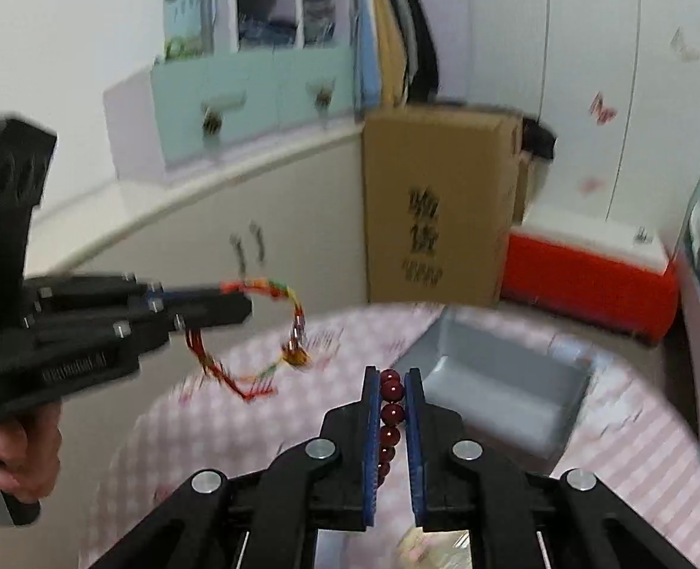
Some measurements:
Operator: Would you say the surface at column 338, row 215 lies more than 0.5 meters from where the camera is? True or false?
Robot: true
